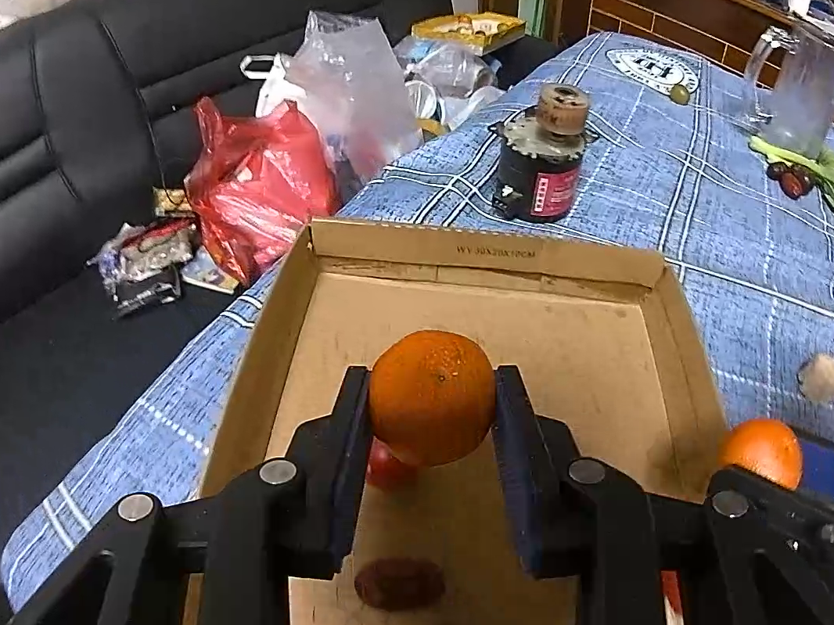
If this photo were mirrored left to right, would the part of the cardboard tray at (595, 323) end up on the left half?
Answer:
Yes
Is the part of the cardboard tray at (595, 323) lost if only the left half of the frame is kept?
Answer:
Yes
